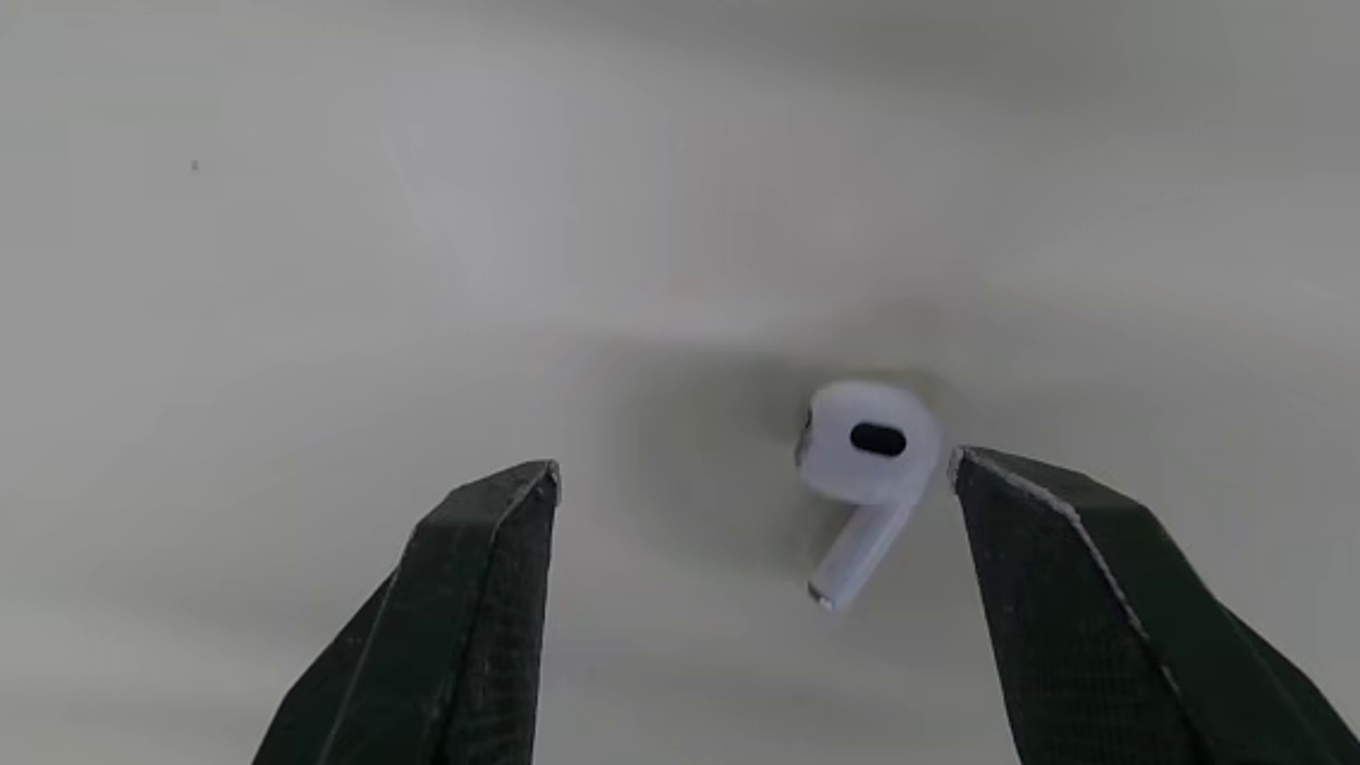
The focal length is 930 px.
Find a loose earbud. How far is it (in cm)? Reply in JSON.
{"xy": [868, 460], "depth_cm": 11.3}
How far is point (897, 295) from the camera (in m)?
0.112
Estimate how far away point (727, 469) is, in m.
0.120
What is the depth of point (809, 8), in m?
0.104
